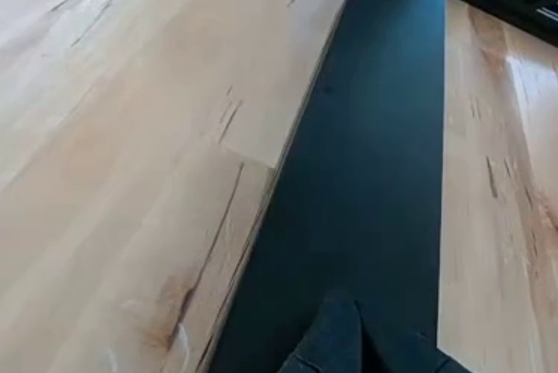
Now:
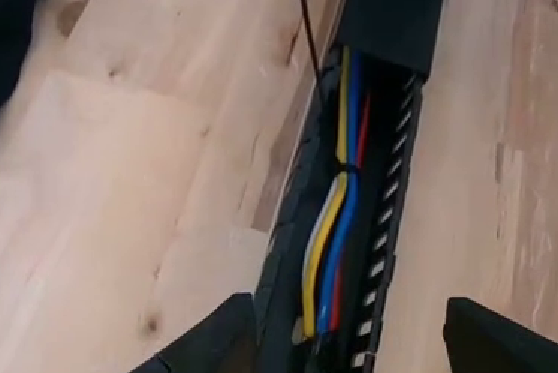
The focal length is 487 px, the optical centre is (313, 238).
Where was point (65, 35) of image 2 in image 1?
out of view
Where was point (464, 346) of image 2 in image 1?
on the gripper
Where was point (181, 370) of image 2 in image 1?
on the gripper
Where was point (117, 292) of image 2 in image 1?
out of view
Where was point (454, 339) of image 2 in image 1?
on the gripper
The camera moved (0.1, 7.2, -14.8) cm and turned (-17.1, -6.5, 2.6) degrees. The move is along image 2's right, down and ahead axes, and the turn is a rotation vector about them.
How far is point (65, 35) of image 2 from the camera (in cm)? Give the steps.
In image 1: out of view, so can't triangulate
Depth ≈ 25.8 cm
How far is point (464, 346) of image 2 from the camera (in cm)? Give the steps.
In image 1: it moves with the camera, so can't triangulate
Depth ≈ 9.5 cm
